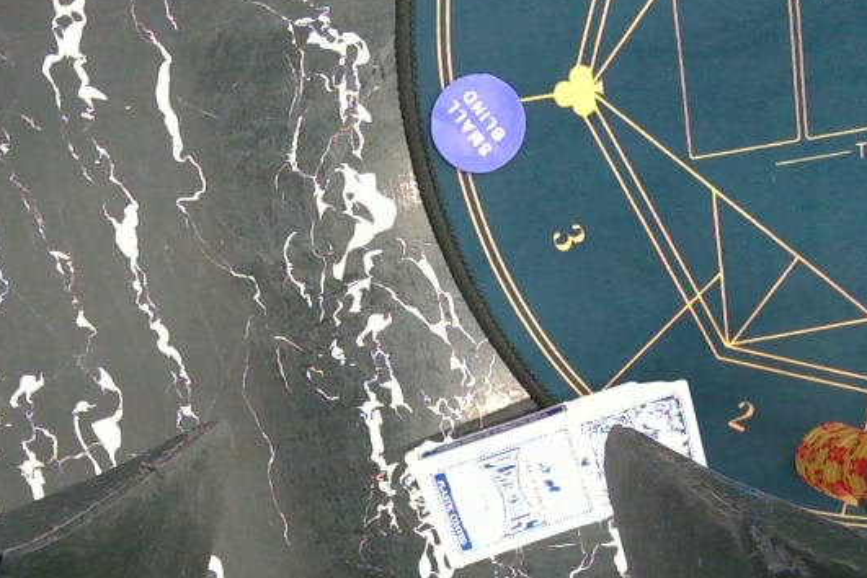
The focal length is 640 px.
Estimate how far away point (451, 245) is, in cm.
33.7
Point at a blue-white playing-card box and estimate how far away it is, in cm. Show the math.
Position in the image: (505, 487)
Endpoints: (428, 513), (696, 424)
Size in the image = √((696 - 428)² + (513 - 424)²) = 282 px
Physical size ≈ 15.0 cm
Depth = focal length × physical size / size in the image = 640 × 15.0 / 282 = 34.0 cm
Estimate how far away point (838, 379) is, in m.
0.36
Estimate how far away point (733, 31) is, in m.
0.32
